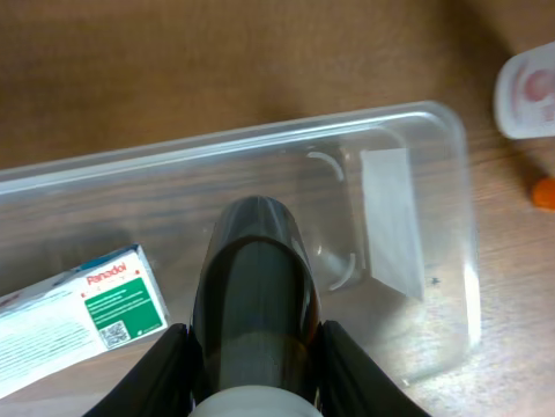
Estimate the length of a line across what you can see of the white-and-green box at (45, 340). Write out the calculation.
Real span ≈ 5.1 cm
Opposite edges: (23, 289), (59, 371)
Span in pixels = √((59 − 23)² + (371 − 289)²) = 90 px
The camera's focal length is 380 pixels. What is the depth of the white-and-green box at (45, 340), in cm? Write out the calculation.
Depth = focal length × real span ÷ span in pixels = 380 × 5.1 ÷ 90 = 21.5 cm
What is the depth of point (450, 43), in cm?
28.0
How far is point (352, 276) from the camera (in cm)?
28.1
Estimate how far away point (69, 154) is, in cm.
23.3
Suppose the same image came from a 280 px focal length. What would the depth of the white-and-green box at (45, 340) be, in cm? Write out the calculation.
Depth = focal length × real span ÷ span in pixels = 280 × 5.1 ÷ 90 = 15.9 cm
